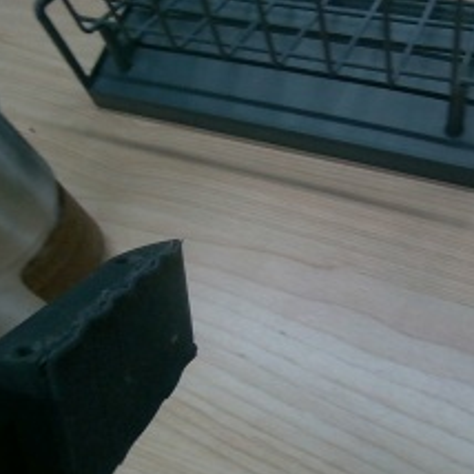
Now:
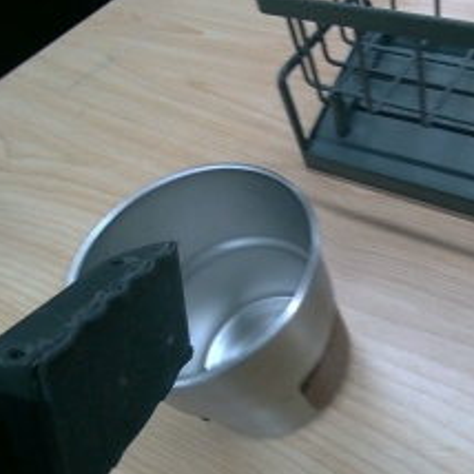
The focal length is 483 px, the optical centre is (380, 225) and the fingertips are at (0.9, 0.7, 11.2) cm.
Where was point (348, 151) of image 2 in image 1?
[130, 86]
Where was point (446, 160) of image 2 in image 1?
[220, 87]
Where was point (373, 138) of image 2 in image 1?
[153, 72]
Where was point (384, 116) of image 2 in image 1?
[165, 50]
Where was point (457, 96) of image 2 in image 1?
[232, 27]
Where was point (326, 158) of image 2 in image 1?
[109, 94]
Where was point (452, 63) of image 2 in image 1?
out of view
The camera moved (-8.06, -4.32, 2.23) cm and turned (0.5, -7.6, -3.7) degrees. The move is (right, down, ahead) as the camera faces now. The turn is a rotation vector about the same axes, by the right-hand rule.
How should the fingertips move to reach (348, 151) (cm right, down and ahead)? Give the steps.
In image 1: (130, 86)
Lens distortion: small
Corrected for the turn = (130, 86) rotated by (-0.5, 7.6, 3.7) degrees = (215, 85)
Disparity in x = 215 − 348 = -133 px
Pixels from centre = 215 − 380 = -165 px
Depth = (focal length × move right − pixels from centre × move ahead) ÷ disparity = (483 × (-8.06) − (-165) × 2.23) ÷ (-133) = (-3892.98 − (-367.95)) ÷ (-133) = -3525.03 ÷ (-133) = 26.5 cm
Right of the camera = (x − centre x) × depth ÷ focal length = (348 − 380) × 26.5 ÷ 483 = -1.8 cm
Down from the camera = (y − centre y) × depth ÷ focal length = (151 − 225) × 26.5 ÷ 483 = -4.1 cm
Offset = (right, down, depth) − fingertips = (-1.8, -4.1, 26.5) − (0.9, 0.7, 11.2) = (-2.7, -4.8, 15.3) cm
Between the fingers? no
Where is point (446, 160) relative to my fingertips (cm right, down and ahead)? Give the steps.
In image 1: (220, 87)
Lens distortion: small
Corrected for the turn = (220, 87) rotated by (-0.5, 7.6, 3.7) degrees = (297, 88)
Disparity in x = 297 − 446 = -149 px
Pixels from centre = 297 − 380 = -83 px
Depth = (focal length × move right − pixels from centre × move ahead) ÷ disparity = (483 × (-8.06) − (-83) × 2.23) ÷ (-149) = (-3892.98 − (-185.09)) ÷ (-149) = -3707.89 ÷ (-149) = 24.9 cm
Right of the camera = (x − centre x) × depth ÷ focal length = (446 − 380) × 24.9 ÷ 483 = 3.4 cm
Down from the camera = (y − centre y) × depth ÷ focal length = (160 − 225) × 24.9 ÷ 483 = -3.4 cm
Offset = (right, down, depth) − fingertips = (3.4, -3.4, 24.9) − (0.9, 0.7, 11.2) = (2.5, -4.1, 13.7) cm
Between the fingers? no
